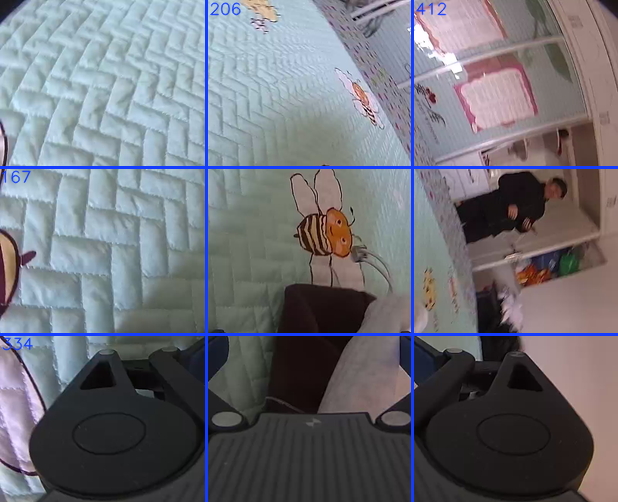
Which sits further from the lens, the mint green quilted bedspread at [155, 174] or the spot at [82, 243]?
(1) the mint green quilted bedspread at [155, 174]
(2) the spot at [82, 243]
(1) the mint green quilted bedspread at [155, 174]
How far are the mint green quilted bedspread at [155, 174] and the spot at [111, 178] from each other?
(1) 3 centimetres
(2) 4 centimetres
(1) 3 centimetres
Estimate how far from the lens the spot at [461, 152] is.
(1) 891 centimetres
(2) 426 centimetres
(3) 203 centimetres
(3) 203 centimetres
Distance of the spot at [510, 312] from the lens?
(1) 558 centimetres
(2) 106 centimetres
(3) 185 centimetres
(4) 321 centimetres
(3) 185 centimetres
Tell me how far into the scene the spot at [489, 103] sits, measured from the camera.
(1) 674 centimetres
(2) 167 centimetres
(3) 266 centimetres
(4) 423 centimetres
(2) 167 centimetres
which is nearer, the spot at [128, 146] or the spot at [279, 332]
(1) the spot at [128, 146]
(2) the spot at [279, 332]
(1) the spot at [128, 146]
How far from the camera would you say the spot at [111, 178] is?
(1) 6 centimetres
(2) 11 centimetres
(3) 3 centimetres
(2) 11 centimetres
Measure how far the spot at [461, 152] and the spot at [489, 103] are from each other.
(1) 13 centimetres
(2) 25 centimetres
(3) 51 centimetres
(3) 51 centimetres
